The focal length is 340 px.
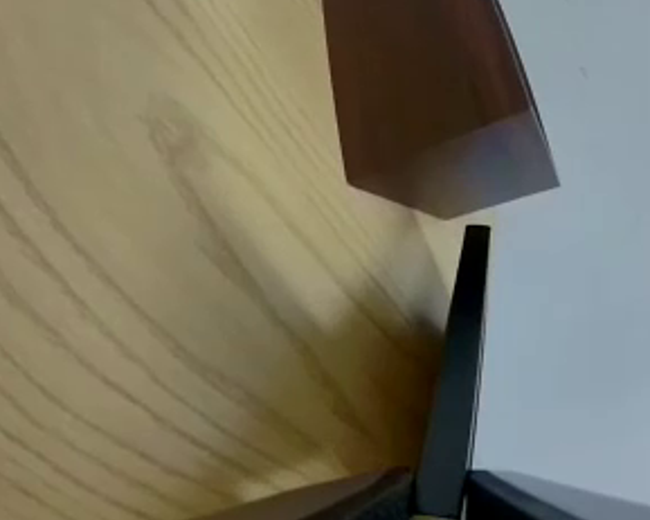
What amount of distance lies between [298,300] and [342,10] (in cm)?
18.0

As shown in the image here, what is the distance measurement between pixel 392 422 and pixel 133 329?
12.4 cm

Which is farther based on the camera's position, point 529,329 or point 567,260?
point 529,329

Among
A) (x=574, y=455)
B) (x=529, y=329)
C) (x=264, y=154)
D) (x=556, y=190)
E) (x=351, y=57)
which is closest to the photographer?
(x=264, y=154)

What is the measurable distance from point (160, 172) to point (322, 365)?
9.2 centimetres

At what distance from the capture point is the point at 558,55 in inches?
11.79

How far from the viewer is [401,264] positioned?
20.4cm

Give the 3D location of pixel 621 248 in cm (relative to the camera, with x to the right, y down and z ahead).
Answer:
(42.9, -3.1, 37.7)

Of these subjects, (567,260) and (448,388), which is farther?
(567,260)

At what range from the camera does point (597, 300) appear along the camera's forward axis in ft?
1.451

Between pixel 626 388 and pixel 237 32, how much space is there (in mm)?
875

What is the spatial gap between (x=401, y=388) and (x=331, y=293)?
0.067 metres

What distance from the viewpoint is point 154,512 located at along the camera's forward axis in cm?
7.9

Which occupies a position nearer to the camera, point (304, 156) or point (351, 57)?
point (304, 156)

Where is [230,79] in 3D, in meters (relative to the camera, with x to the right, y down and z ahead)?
(-0.042, -0.074, 0.142)

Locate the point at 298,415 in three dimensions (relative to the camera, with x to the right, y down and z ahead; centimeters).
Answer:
(-1.2, 5.7, 12.3)

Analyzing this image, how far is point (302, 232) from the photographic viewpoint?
0.496ft

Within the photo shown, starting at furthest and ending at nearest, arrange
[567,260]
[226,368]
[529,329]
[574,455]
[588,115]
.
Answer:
1. [574,455]
2. [529,329]
3. [567,260]
4. [588,115]
5. [226,368]

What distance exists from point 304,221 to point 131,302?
3.12 inches

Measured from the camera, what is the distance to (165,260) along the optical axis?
4.19 inches

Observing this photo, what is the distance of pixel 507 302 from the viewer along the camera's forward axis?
528 mm

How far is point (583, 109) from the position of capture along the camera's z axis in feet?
1.035

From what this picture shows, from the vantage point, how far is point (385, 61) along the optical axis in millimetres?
170
